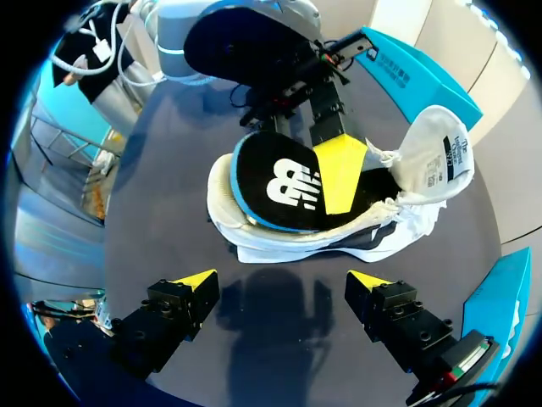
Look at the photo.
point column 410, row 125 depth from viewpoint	30.1 cm
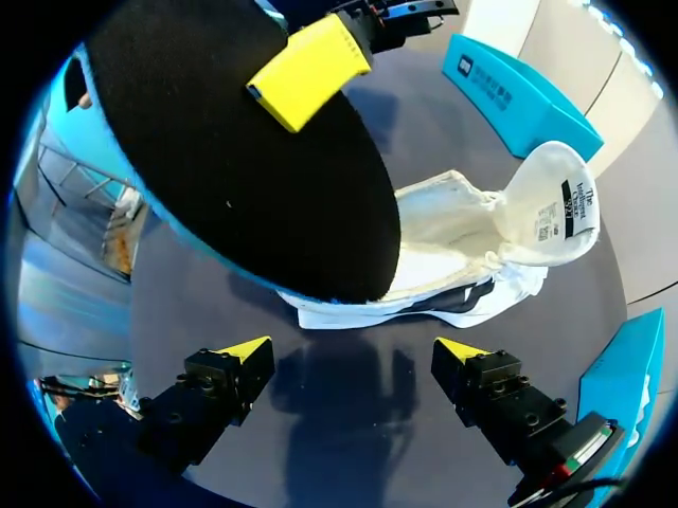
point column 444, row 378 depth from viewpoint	8.5 cm
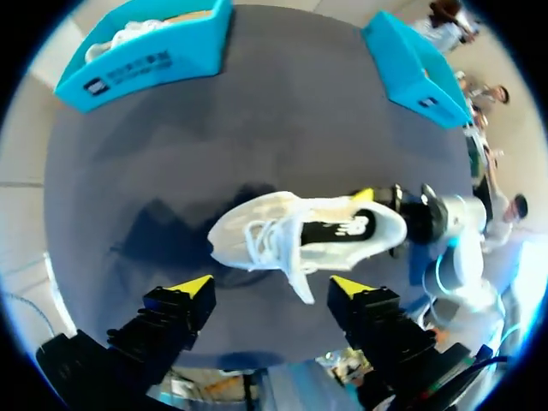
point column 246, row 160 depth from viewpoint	28.5 cm
